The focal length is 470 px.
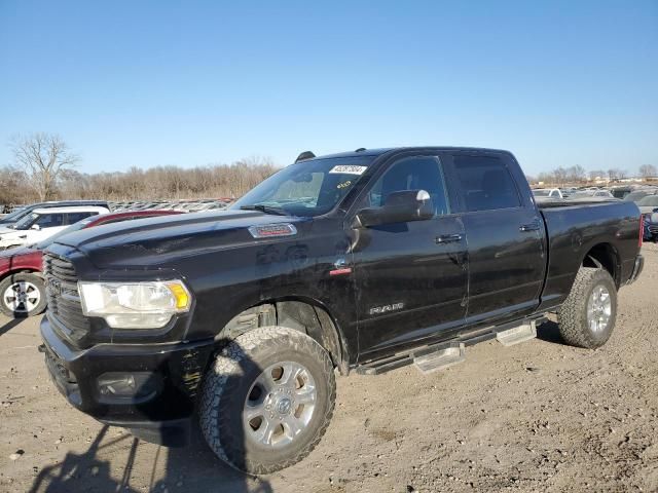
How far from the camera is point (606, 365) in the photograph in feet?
15.0

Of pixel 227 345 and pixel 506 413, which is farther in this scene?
pixel 506 413

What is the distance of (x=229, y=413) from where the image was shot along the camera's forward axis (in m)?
2.59

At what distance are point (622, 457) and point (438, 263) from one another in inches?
65.9

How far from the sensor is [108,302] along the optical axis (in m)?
2.51

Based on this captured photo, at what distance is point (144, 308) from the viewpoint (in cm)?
249

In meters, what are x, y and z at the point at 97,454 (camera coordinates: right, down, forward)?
(-1.53, 1.38, 3.09)

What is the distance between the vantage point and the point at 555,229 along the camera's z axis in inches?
174

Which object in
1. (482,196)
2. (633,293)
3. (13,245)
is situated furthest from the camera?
(13,245)

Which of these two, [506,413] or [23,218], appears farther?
[23,218]

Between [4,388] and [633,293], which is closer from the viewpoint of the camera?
[4,388]

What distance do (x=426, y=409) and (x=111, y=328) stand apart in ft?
8.08

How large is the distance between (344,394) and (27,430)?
245 centimetres

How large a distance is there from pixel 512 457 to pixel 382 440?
0.85 metres

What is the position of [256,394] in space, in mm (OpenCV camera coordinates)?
(-439, 900, 2828)

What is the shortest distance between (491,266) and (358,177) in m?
1.36

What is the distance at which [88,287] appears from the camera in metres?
2.51

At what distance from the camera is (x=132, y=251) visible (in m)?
2.59

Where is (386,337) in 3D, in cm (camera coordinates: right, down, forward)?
(40, 64, 330)

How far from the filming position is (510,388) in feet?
13.4

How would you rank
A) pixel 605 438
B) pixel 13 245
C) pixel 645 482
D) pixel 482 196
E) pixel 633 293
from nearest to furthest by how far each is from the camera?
pixel 645 482 < pixel 605 438 < pixel 482 196 < pixel 633 293 < pixel 13 245

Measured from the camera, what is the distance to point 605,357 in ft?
15.6

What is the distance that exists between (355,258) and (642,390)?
2.83m
